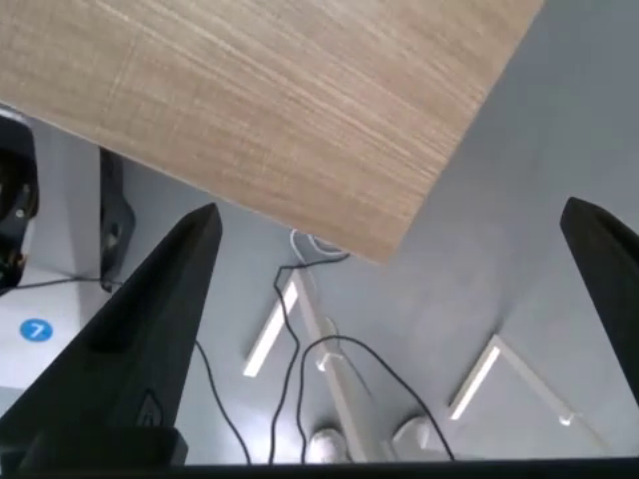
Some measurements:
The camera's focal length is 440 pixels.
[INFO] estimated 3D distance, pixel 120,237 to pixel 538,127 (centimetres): 104.5
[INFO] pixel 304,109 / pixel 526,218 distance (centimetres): 115.1
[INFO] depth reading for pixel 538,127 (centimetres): 110.7
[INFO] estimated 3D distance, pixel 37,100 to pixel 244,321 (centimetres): 97.7
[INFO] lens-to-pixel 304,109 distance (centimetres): 25.9
